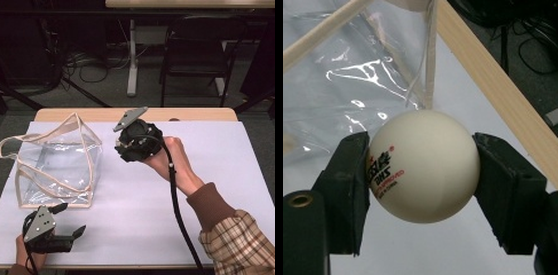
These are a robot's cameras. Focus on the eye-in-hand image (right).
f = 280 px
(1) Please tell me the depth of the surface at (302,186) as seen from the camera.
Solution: 278 mm
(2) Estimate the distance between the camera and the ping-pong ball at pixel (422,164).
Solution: 82 mm
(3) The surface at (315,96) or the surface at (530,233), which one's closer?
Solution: the surface at (530,233)
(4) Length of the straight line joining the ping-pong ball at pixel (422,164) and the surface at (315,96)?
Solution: 289 mm
